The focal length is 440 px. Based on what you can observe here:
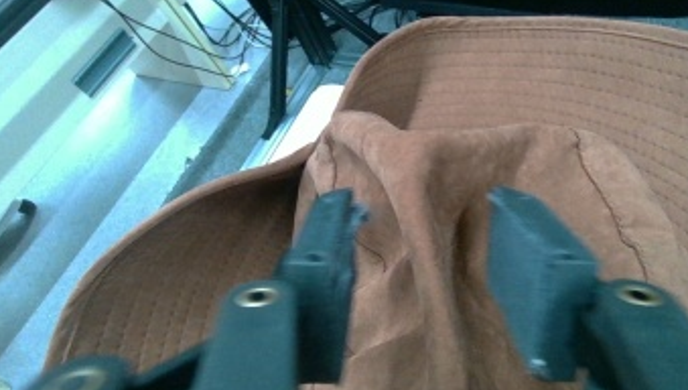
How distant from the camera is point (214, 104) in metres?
1.638

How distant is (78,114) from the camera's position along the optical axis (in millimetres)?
1278

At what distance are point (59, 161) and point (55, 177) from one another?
76mm

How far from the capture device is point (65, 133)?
1.269m

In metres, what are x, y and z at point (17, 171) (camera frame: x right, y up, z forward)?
(-0.848, 0.061, 1.210)

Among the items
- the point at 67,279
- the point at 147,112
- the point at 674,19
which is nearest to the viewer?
the point at 674,19

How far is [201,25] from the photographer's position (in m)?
1.547

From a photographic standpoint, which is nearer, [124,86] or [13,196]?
[13,196]

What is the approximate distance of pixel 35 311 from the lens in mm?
1406

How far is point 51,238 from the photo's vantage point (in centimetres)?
156.1

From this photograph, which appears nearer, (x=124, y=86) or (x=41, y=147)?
(x=41, y=147)

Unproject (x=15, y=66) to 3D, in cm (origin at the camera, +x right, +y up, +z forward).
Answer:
(-79.9, 31.5, 113.7)

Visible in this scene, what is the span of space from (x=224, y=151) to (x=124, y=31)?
440mm

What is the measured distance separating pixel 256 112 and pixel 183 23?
0.349 meters

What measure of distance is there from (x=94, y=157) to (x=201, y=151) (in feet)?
1.580

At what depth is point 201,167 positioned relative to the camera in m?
1.498

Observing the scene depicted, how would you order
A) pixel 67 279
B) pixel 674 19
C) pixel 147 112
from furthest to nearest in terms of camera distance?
pixel 147 112 → pixel 67 279 → pixel 674 19

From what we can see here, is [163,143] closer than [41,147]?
No

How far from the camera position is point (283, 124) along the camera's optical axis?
1.454 meters

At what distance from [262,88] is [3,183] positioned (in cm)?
79.6

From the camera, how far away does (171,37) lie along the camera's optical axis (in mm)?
1364

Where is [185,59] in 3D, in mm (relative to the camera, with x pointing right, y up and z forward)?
(-538, 463, 1557)

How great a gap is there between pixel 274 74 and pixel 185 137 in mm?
452
